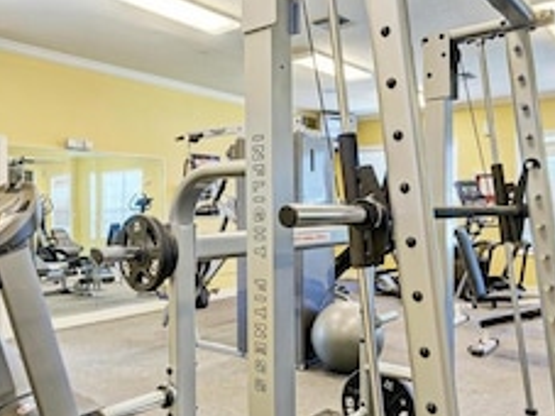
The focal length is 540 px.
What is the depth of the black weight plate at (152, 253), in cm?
173.3
